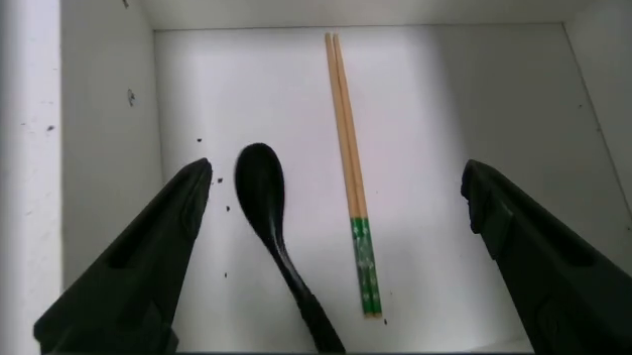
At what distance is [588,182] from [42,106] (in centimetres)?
38.9

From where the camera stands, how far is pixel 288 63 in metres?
0.28

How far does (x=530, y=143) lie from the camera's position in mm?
296

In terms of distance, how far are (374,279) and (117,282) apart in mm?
204

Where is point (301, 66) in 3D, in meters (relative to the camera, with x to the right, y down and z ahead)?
(-0.013, -0.095, 0.277)

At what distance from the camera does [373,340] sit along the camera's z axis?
0.24 meters

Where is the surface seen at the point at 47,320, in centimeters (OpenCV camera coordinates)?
(-5.2, 2.8, 6.3)

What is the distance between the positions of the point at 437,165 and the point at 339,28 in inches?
5.84

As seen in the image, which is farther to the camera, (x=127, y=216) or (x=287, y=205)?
(x=287, y=205)

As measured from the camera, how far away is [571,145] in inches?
11.89

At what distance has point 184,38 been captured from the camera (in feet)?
0.87

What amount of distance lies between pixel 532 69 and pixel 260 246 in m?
0.30

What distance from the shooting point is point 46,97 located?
106 millimetres

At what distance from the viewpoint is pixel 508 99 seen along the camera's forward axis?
11.92 inches

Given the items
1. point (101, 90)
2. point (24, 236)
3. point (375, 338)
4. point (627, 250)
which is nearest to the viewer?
point (24, 236)

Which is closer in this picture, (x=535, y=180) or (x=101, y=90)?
(x=101, y=90)

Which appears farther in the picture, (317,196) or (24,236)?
(317,196)

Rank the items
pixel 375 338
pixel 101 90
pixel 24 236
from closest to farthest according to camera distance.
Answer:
pixel 24 236, pixel 101 90, pixel 375 338

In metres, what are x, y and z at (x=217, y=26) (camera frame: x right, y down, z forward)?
(-0.082, -0.124, 0.267)

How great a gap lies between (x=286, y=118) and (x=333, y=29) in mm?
94

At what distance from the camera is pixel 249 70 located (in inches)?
10.58

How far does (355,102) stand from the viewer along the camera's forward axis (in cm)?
27.8

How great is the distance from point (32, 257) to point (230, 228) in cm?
14.7
